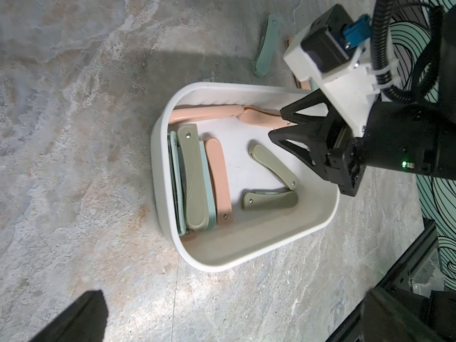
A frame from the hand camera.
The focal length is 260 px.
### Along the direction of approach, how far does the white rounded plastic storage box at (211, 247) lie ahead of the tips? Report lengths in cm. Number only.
13.6

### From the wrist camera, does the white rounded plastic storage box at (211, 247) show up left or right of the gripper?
left

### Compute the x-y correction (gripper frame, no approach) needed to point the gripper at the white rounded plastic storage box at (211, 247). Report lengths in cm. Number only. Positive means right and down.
[-2.0, 11.5]

